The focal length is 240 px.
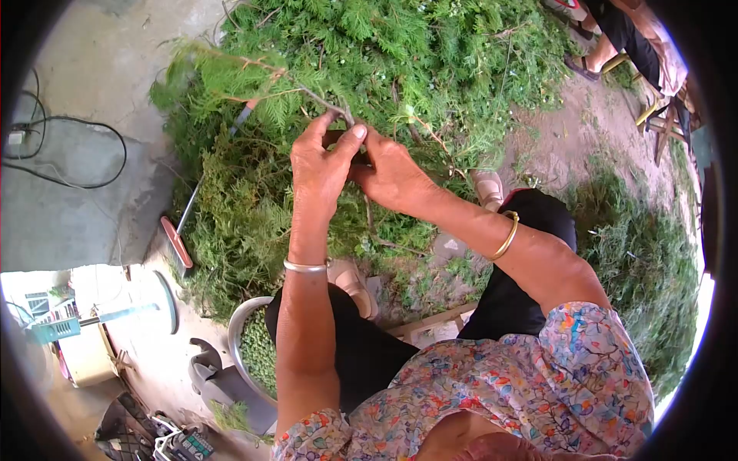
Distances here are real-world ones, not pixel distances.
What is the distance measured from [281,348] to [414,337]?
0.552 m

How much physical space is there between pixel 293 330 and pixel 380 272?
50.4 cm

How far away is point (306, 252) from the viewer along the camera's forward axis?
246 mm

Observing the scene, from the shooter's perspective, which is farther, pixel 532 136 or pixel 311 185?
pixel 532 136

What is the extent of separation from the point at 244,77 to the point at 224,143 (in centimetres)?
41.6

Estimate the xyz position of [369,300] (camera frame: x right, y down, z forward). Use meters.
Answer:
(0.031, 0.224, 0.647)

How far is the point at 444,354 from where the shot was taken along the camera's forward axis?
312 mm

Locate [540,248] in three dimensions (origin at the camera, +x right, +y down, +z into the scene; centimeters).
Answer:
(18.6, 2.8, 19.0)

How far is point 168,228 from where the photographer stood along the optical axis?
2.737 feet

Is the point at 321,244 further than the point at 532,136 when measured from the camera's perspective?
No

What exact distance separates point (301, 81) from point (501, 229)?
285 millimetres

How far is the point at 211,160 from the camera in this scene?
0.548 metres

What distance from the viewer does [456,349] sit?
12.07 inches

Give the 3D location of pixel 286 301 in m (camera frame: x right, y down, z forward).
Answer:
(-0.082, 0.091, 0.248)

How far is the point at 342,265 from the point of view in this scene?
70.1 cm

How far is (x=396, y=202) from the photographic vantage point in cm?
23.7

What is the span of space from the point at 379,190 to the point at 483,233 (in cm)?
11.7

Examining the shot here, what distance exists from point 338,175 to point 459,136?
0.583m

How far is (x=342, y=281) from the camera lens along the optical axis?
0.688 meters

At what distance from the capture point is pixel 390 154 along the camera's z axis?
23.9 cm
